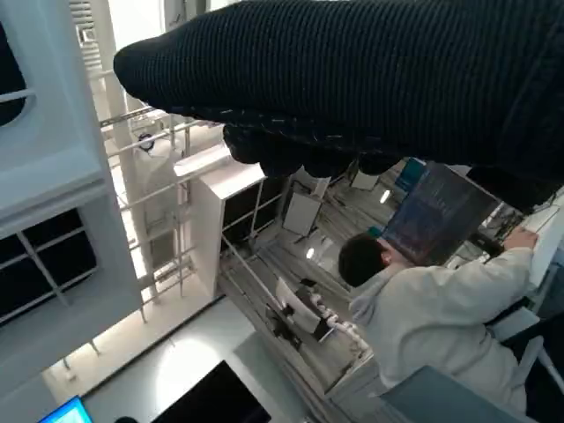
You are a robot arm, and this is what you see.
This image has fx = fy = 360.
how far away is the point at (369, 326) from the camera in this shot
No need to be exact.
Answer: Around 107 cm.
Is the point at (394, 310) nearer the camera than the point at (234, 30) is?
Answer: no
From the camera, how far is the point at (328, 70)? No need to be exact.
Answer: Maybe 6 cm.
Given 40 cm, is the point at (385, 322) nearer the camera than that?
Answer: no
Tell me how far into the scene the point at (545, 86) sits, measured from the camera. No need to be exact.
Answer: It's 5 cm away.
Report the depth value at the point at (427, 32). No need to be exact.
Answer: Looks like 5 cm.
